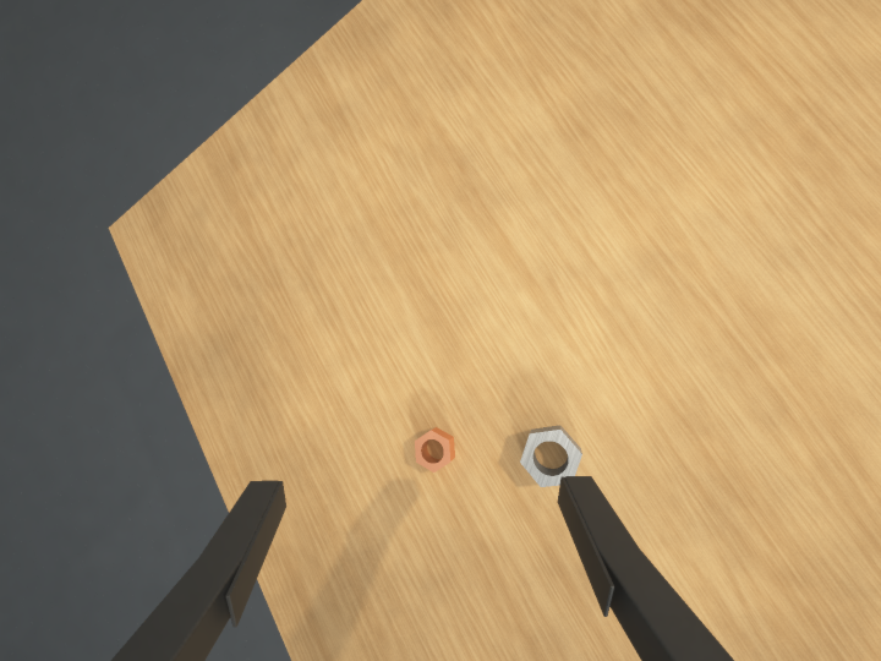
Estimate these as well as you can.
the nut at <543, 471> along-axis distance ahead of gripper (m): 0.062
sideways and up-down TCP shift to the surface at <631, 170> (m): 0.106 to the right, 0.092 up
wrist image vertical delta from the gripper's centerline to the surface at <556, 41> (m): 0.157 up
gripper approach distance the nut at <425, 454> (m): 0.085
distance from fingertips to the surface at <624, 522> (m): 0.128
